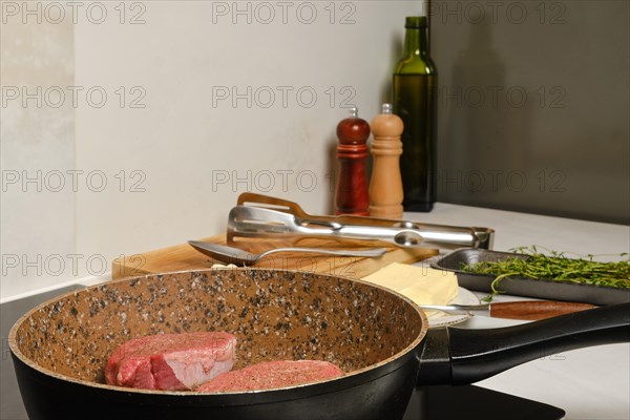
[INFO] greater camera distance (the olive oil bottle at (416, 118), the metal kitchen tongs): olive oil bottle
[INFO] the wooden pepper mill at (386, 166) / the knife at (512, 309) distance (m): 0.5
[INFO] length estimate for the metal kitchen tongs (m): 0.3
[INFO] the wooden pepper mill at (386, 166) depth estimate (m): 1.7
